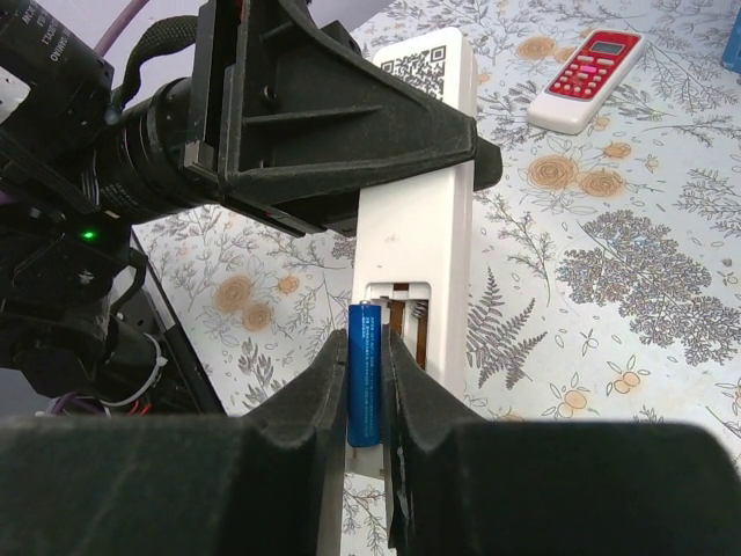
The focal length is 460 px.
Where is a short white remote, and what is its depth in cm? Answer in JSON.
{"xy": [564, 107], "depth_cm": 40.2}
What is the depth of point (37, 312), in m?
0.271
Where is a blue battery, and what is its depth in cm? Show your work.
Pixel: (364, 319)
Edge pixels: (364, 301), (364, 446)
Size in the image = 446 - 301 = 145 px
Actual size ≈ 4.1 cm
Depth = focal length · actual size / size in the image = 460 · 4.1 / 145 = 13.0 cm
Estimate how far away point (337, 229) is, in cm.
20.1
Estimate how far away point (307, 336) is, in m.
0.372
